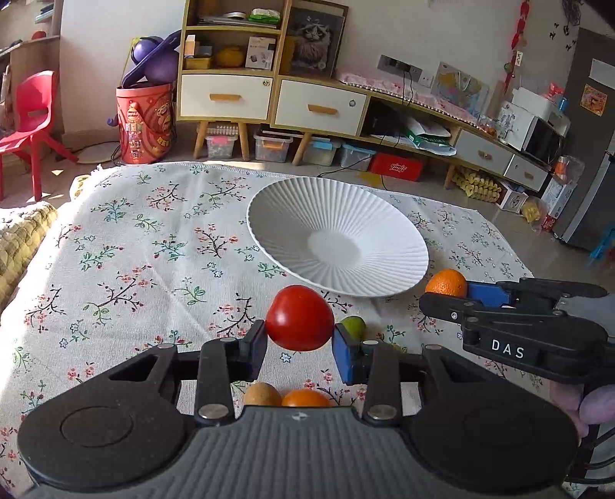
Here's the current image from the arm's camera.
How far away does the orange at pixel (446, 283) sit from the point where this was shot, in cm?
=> 18.7
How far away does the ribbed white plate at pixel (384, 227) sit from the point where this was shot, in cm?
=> 35.0
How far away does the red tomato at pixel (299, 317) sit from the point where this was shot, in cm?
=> 13.4
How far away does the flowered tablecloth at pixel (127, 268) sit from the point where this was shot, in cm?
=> 24.8
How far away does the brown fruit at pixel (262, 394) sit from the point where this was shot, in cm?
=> 17.6
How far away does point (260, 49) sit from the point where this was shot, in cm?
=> 91.1
